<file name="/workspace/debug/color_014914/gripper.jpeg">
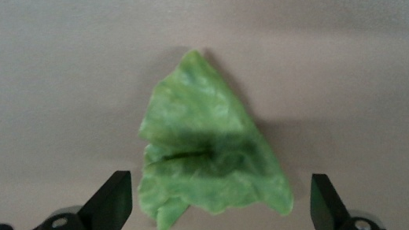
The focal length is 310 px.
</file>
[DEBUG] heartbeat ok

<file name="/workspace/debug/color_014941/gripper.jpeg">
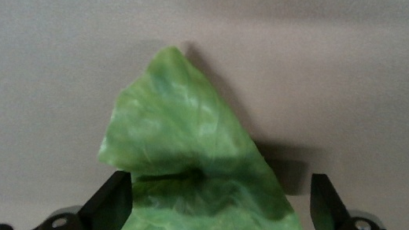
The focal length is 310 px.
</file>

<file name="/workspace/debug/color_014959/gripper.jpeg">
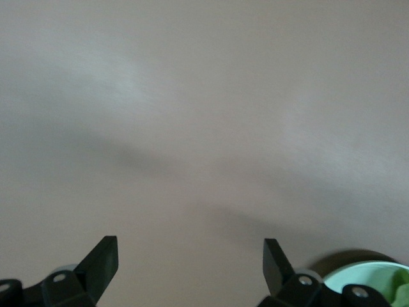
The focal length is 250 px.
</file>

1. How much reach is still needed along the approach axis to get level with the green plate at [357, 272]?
approximately 14.7cm
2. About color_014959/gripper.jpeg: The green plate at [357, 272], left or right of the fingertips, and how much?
right: 20.6cm
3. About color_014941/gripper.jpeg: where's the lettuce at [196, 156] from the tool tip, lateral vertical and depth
left: 0.9cm / up: 2.9cm / back: 3.1cm
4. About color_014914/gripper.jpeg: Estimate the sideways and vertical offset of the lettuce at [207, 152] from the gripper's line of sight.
left: 1.0cm / up: 1.3cm
